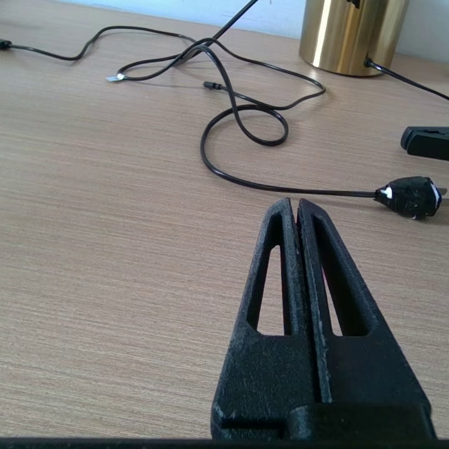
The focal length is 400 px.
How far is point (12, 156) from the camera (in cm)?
31.1
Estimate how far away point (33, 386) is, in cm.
18.5
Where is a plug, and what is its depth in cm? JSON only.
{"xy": [410, 195], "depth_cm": 30.8}
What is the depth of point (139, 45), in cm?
50.6
